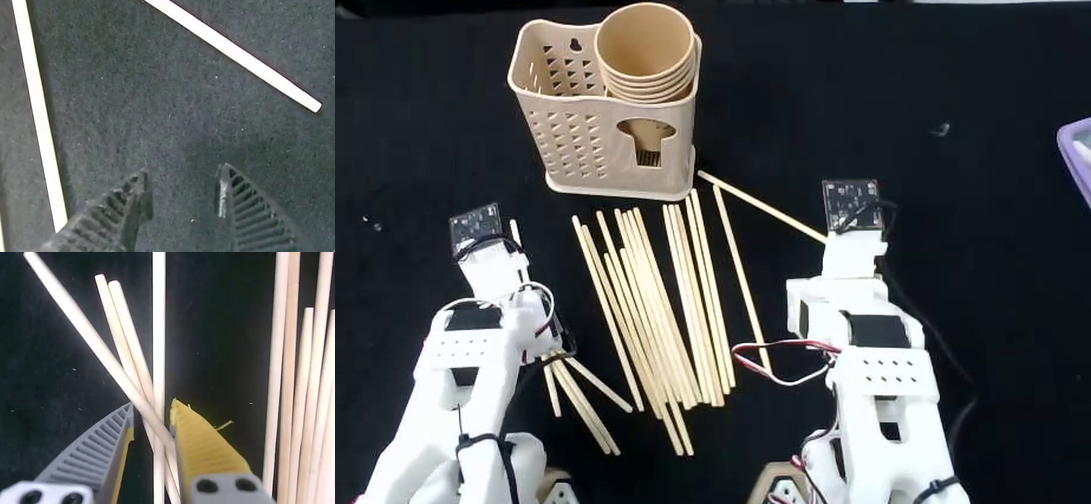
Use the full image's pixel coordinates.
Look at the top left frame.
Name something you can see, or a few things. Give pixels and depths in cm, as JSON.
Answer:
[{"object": "lone chopstick", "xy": [200, 33], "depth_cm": 16.1}]

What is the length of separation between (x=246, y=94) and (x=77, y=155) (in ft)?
0.27

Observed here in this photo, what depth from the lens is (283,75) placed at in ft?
0.52

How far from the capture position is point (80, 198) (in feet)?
0.53

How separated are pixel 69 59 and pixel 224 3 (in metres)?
0.08

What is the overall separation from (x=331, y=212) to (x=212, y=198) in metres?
0.06

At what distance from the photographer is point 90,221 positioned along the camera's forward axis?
0.10 metres

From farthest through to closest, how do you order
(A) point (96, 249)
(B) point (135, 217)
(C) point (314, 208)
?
(C) point (314, 208)
(B) point (135, 217)
(A) point (96, 249)

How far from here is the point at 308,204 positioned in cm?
15.6

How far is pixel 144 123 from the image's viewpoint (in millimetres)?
160

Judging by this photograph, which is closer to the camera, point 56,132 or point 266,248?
point 266,248

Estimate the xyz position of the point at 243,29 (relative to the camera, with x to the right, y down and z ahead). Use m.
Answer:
(0.035, -0.045, 0.160)

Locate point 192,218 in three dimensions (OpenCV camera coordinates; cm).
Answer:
(1.2, 4.2, 15.8)

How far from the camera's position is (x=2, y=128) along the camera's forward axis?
0.16 m

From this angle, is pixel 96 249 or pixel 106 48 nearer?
pixel 96 249

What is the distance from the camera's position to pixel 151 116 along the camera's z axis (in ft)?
0.53

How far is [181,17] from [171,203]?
0.09 meters

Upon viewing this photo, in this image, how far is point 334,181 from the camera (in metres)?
0.16
